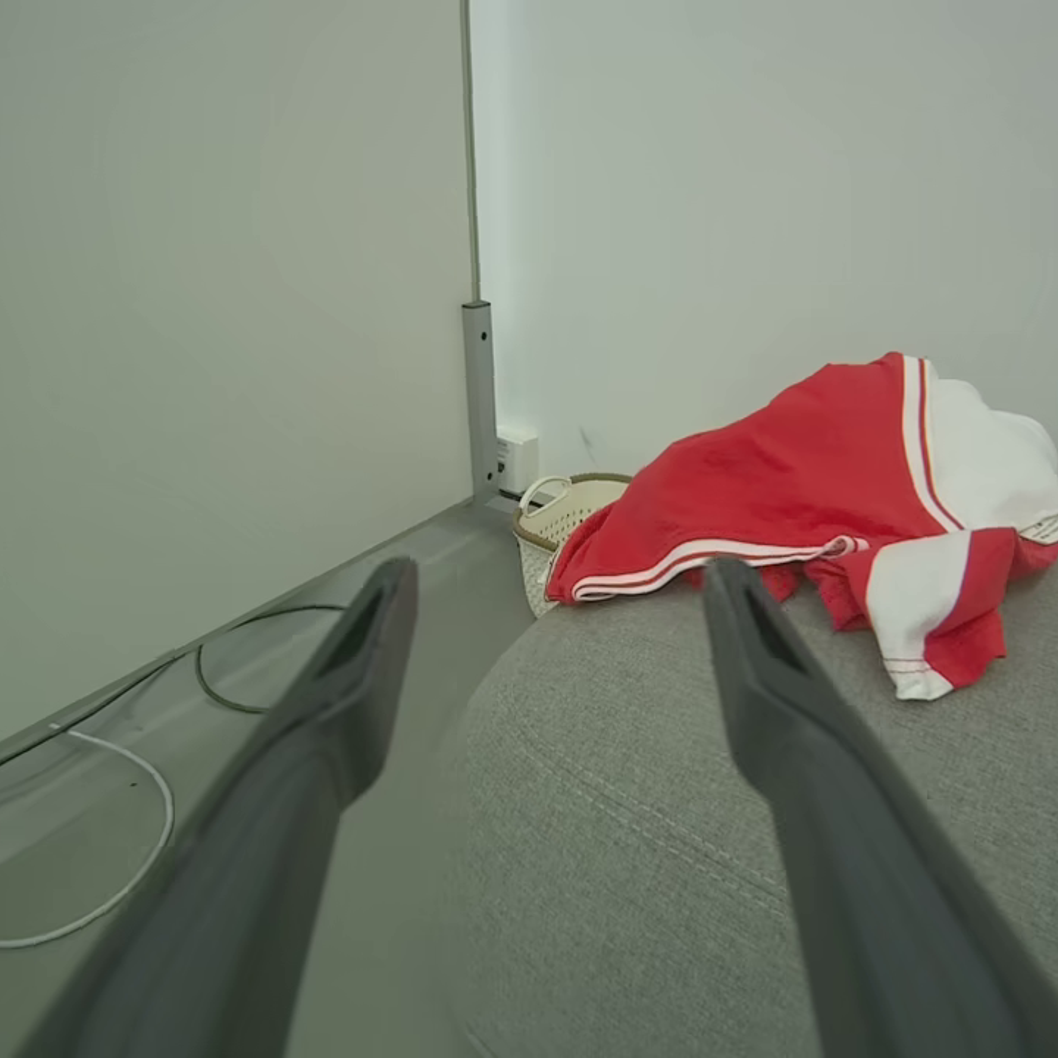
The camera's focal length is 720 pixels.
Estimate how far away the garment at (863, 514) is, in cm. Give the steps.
Real size ≈ 19.3 cm
Edges: (658, 457), (1045, 566)
Size in pixels = √((1045 − 658)² + (566 − 457)²) = 402 px
Depth = focal length × real size ÷ size in pixels = 720 × 19.3 ÷ 402 = 34.6 cm
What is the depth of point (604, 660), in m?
0.353
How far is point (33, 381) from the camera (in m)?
0.586
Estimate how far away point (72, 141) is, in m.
0.557
